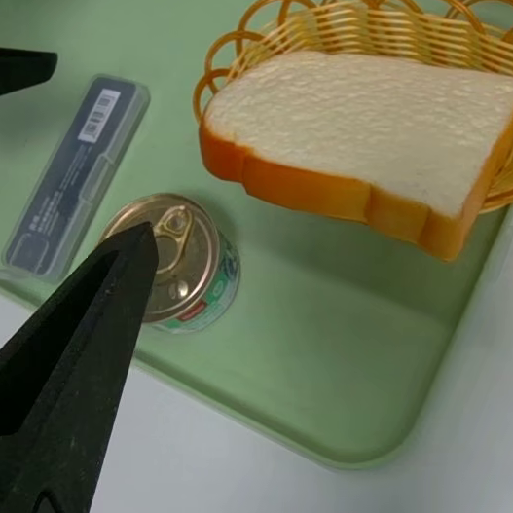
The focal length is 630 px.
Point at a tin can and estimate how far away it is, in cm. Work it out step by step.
Location: (201, 267)
Endpoints: (145, 198), (209, 324)
Apparent size = √((209 - 145)² + (324 - 198)²) = 141 px
Actual size ≈ 7.1 cm
Depth = focal length · actual size / apparent size = 630 · 7.1 / 141 = 31.7 cm
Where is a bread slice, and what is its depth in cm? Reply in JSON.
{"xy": [360, 137], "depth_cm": 25.9}
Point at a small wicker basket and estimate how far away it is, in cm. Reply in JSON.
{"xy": [339, 16], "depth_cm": 31.8}
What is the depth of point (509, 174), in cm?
28.6
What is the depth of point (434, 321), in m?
0.30
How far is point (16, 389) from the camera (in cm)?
8.2
